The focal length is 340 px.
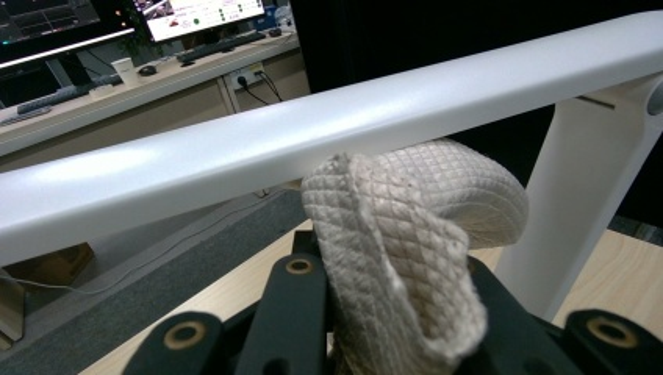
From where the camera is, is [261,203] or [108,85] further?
[261,203]

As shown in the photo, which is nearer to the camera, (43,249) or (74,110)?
(43,249)

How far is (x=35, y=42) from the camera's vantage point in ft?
4.625

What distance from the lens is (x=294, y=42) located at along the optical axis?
1.645 m

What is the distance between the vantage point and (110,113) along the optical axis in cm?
127.2

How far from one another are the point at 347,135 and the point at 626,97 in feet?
0.365

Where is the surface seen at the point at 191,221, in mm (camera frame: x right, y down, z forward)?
(-767, 181, 1862)

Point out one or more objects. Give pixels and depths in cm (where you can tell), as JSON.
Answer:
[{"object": "light bar", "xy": [313, 133]}, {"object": "folded beige cloth", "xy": [407, 235], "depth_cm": 6.6}]

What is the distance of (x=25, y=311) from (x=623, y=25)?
2113mm

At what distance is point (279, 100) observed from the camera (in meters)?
1.734

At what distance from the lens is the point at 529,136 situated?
111.5 centimetres

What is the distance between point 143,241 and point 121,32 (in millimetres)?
1037

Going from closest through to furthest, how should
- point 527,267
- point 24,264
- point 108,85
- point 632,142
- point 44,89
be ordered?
point 632,142 → point 527,267 → point 108,85 → point 24,264 → point 44,89

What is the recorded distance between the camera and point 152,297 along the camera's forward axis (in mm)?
1423

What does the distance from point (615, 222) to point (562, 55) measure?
1459mm

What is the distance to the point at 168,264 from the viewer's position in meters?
1.585

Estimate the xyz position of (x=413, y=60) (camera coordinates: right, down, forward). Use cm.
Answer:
(31.0, -48.2, 127.4)

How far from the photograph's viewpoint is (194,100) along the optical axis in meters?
1.490
